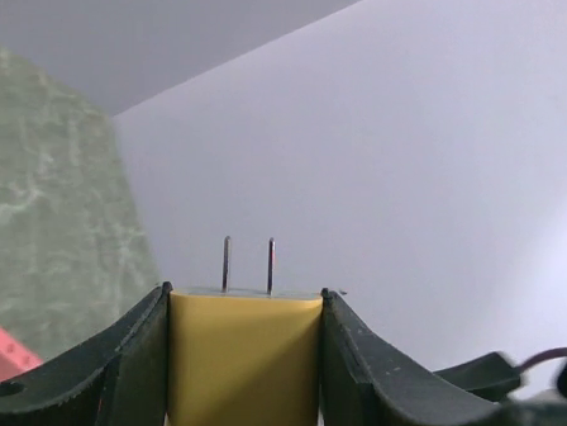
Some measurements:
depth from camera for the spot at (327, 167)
about 77.7 cm
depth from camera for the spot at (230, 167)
about 80.4 cm
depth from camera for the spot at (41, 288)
about 48.6 cm
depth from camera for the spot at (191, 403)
about 12.4 cm
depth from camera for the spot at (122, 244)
about 69.4 cm
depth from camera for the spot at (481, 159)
about 74.1 cm
